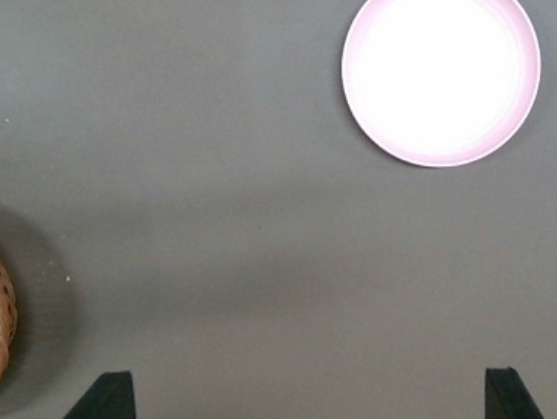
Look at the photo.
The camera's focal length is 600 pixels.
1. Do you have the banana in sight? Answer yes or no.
no
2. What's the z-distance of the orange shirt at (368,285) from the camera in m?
This image doesn't seem to have an orange shirt in it.
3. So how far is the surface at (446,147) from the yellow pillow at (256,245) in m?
No yellow pillow in view, so I can't say.
